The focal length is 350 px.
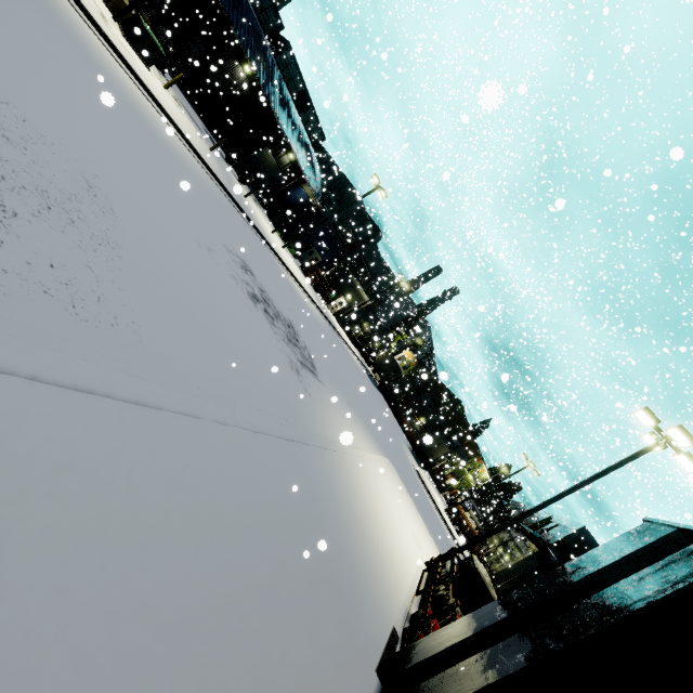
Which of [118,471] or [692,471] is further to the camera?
[692,471]

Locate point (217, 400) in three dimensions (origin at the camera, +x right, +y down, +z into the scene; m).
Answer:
(-2.12, 0.88, 5.67)

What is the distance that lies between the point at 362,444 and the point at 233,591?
494 inches

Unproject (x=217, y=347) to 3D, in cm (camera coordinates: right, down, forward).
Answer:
(-262, 1, 701)

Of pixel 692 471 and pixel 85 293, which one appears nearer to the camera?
pixel 85 293

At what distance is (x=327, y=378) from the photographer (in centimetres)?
1684

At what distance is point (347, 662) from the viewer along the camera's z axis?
15.1 ft

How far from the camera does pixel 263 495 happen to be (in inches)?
196

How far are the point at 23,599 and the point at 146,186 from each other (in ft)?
28.9

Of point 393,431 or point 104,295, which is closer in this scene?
point 104,295

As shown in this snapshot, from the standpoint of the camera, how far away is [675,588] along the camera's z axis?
4.12 m

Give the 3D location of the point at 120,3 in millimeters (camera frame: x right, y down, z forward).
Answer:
(-11046, -16768, 16953)

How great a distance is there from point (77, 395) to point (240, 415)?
275cm

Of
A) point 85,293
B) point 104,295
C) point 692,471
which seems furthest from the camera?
point 692,471

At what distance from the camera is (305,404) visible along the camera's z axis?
10.7m

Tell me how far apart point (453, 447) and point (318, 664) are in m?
55.0

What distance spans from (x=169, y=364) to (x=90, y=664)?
3.61 m

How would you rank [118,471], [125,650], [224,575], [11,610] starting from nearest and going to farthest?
[11,610]
[125,650]
[118,471]
[224,575]

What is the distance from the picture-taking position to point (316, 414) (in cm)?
1130

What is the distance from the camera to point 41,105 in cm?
586

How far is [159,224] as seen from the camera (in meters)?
7.80

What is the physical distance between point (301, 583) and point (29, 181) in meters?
6.36

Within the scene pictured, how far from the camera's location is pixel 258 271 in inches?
613
